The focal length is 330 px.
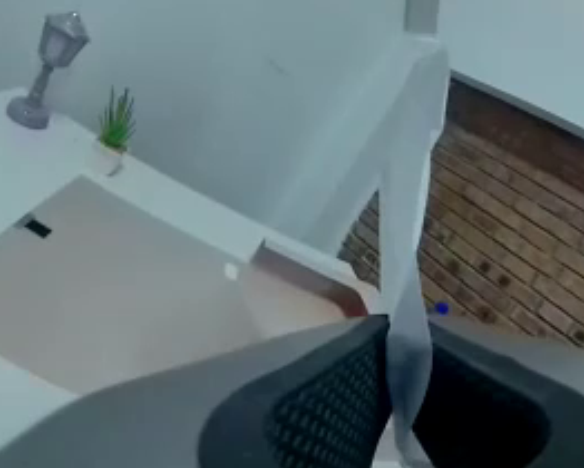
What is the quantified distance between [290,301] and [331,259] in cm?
27.1

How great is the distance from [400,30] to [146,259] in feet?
3.507

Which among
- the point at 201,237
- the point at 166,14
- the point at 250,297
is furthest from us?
the point at 166,14

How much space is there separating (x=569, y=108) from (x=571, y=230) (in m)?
0.370

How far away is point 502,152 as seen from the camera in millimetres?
921

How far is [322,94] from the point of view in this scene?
1.007m

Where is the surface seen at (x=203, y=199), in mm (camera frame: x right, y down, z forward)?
(-173, -64, 677)

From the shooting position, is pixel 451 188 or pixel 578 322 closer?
pixel 578 322

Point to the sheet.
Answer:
(415,168)

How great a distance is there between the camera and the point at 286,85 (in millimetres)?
921

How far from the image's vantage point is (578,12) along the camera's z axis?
0.624m

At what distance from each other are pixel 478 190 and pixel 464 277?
29.0cm

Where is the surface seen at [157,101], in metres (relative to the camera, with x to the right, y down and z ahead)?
(-0.331, -0.297, 0.764)

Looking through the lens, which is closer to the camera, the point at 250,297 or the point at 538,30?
the point at 250,297

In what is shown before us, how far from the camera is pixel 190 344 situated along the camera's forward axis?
14.51 inches

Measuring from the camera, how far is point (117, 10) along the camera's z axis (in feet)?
1.916

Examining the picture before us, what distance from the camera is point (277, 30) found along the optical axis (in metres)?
0.788

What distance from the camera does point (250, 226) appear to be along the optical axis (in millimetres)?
700
